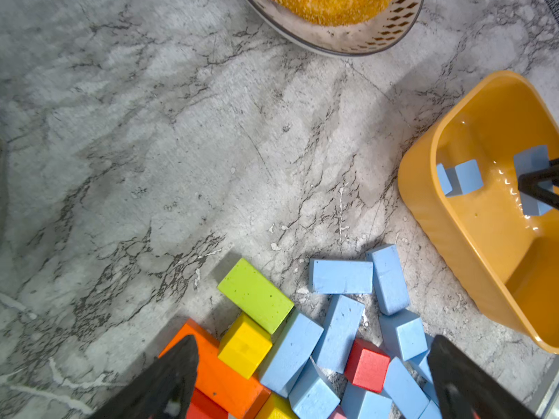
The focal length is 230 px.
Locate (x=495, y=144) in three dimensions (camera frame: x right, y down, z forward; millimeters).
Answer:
(250, -71, 243)

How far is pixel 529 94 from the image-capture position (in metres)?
0.198

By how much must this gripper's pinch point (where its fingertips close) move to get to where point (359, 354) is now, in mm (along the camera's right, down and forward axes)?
(57, 65, 99)

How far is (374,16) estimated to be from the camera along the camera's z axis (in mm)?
238

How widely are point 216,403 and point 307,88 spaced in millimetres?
266

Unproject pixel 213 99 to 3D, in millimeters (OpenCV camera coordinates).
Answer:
(-55, -90, 215)

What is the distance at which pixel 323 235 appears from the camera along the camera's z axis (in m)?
0.222

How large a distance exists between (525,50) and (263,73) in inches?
14.45

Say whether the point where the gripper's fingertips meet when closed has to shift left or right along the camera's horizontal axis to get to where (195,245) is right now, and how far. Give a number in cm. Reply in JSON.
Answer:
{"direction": "left", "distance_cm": 8.0}

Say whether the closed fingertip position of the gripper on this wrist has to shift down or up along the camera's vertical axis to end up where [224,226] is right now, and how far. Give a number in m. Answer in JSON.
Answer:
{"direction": "up", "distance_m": 0.038}

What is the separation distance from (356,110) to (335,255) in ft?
0.463

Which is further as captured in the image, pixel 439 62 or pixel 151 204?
pixel 439 62

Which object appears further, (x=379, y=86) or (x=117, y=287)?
(x=379, y=86)

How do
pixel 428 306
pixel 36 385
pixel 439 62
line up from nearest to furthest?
1. pixel 36 385
2. pixel 428 306
3. pixel 439 62

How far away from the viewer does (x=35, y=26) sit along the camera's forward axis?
200 mm

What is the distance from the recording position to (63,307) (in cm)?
18.7

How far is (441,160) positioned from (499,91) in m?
0.078

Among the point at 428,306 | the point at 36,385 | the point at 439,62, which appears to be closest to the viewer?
the point at 36,385

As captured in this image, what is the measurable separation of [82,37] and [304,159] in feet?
0.631

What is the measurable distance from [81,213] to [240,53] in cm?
17.7

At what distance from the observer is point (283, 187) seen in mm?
218

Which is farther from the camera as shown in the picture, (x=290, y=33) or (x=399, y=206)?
(x=399, y=206)

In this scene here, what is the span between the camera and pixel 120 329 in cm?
19.1

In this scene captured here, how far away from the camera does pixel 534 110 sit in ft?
0.664

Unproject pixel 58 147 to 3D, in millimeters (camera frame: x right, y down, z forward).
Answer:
(-160, -42, 195)

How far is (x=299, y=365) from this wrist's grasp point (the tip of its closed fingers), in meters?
0.124

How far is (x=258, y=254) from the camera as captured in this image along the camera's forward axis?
0.211 m
